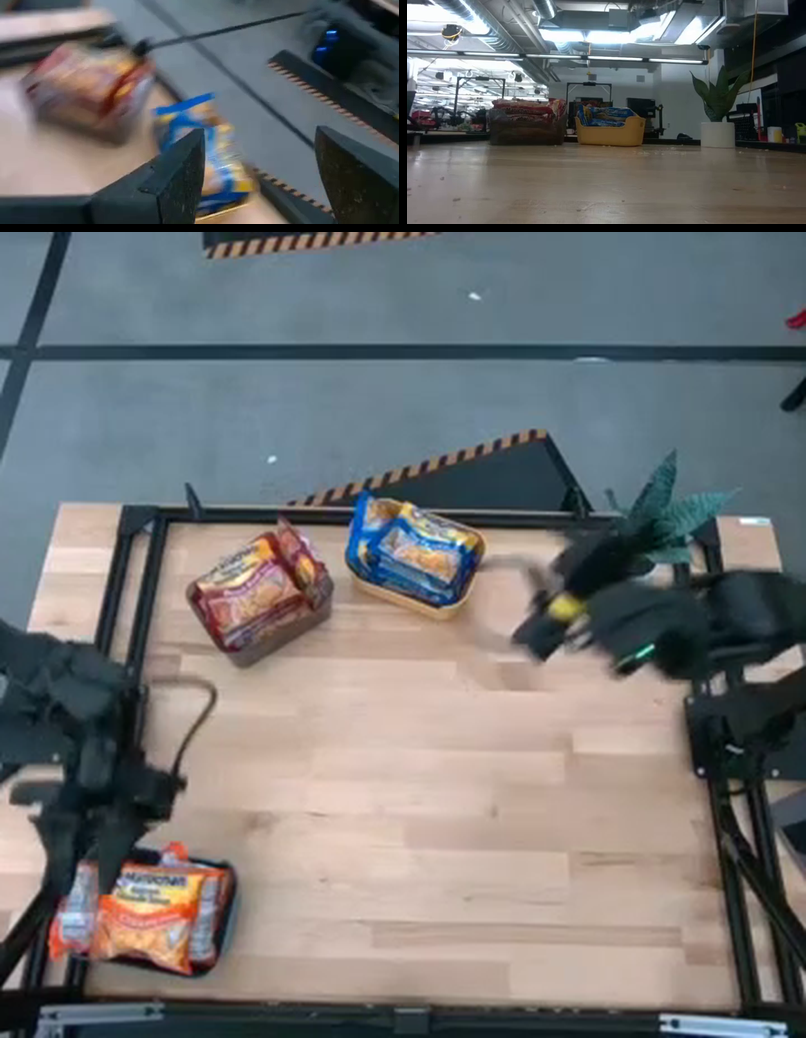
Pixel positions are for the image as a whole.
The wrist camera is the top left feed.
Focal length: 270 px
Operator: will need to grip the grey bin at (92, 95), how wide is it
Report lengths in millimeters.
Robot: 195 millimeters
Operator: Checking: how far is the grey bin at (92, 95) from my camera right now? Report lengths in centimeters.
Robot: 45.9 centimeters
